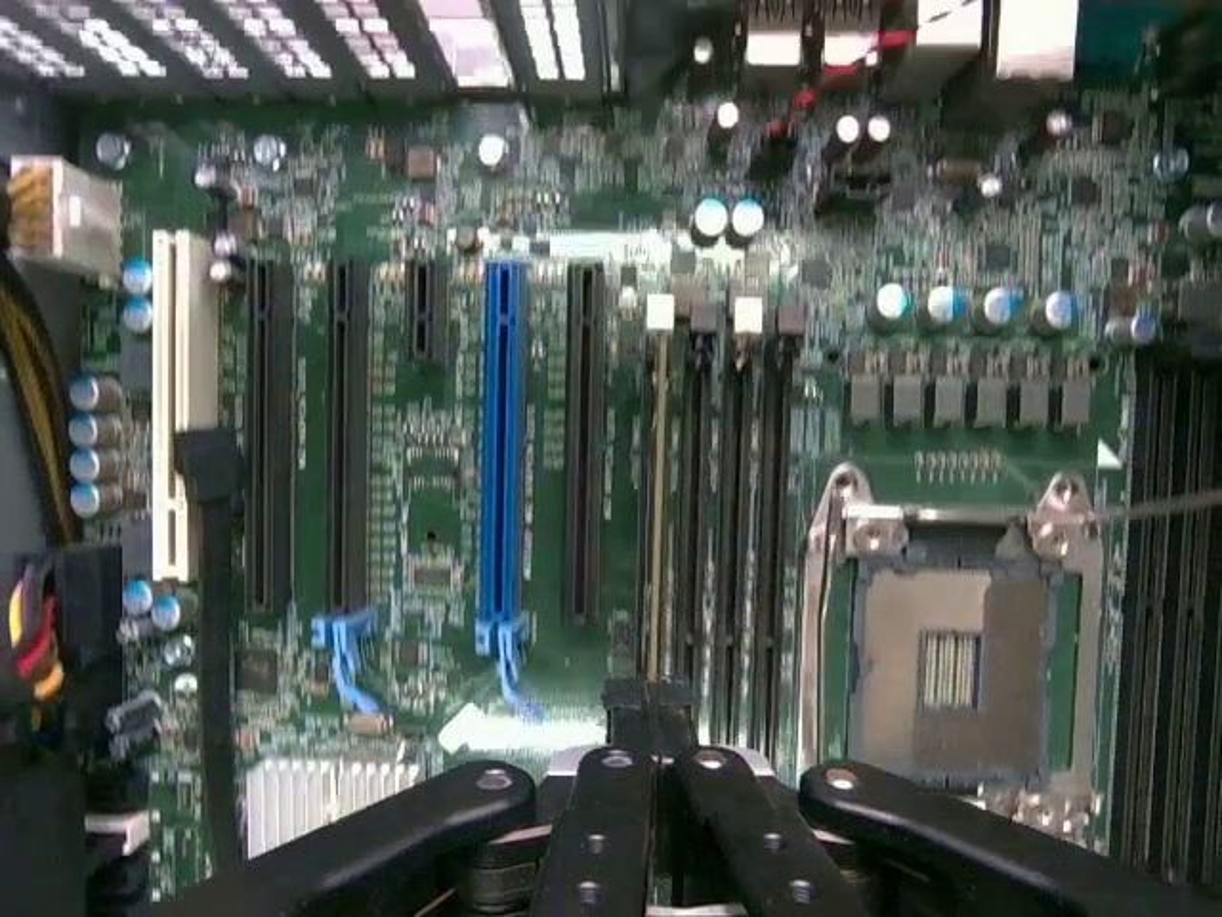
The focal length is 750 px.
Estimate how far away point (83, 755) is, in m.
0.20
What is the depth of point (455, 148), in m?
0.19
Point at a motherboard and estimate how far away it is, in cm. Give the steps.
Location: (596, 396)
Opposite edges: (75, 501), (1125, 485)
Span in the image = sqrt((1125 - 75)^2 + (501 - 485)^2) = 1050 px
True span: about 26.9 cm
Distance from the camera = focal length * true span / span in the image = 750 * 26.9 / 1050 = 19.2 cm
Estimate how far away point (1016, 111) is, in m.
0.18
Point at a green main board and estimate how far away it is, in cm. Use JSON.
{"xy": [608, 186], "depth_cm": 19.2}
